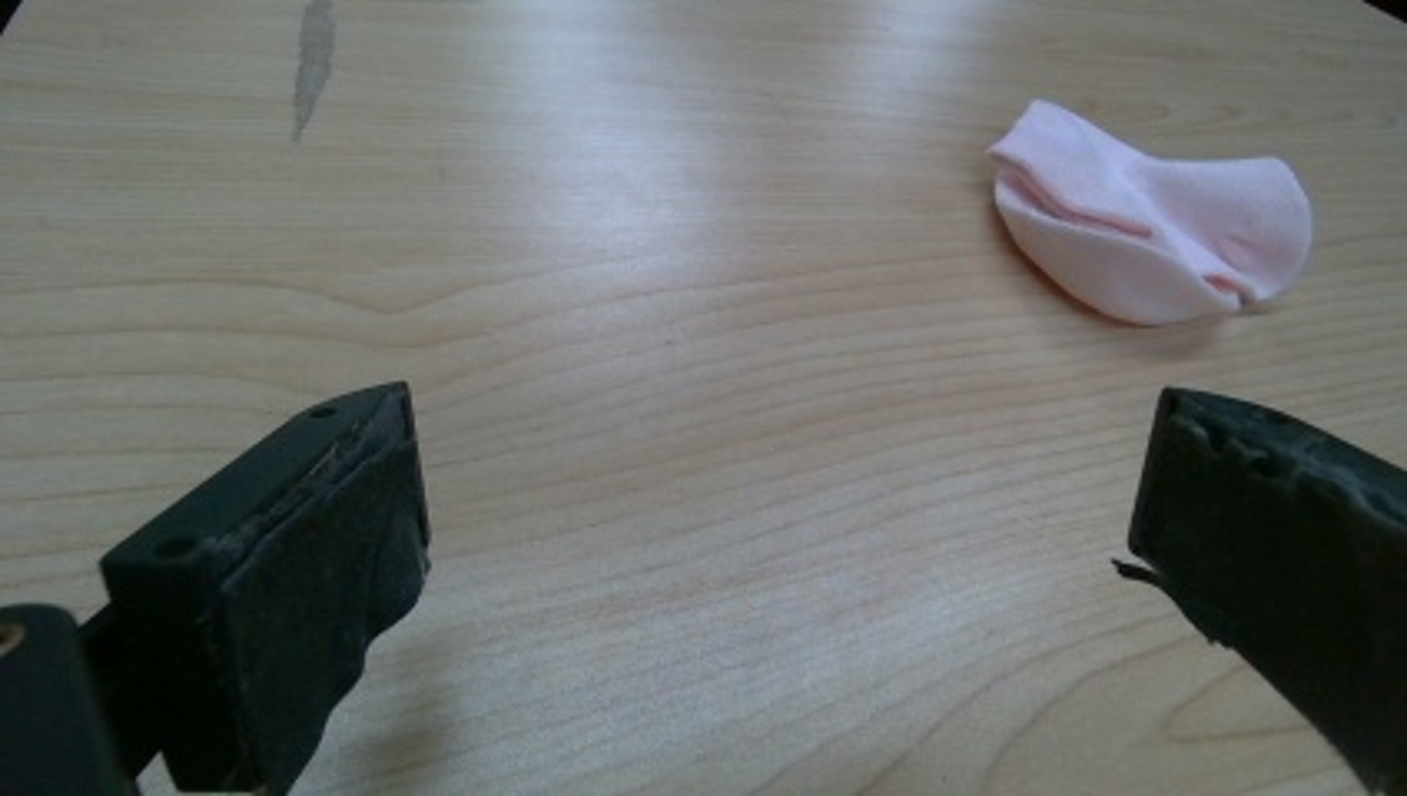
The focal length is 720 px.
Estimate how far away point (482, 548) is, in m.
0.121
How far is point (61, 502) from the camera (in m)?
0.112
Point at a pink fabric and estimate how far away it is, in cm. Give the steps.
Location: (1169, 240)
Endpoints: (997, 189), (1303, 266)
Size in pixels = √((1303 − 997)² + (266 − 189)²) = 316 px
Real size ≈ 9.3 cm
Depth = focal length × real size / size in pixels = 720 × 9.3 / 316 = 21.2 cm
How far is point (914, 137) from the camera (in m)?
0.252
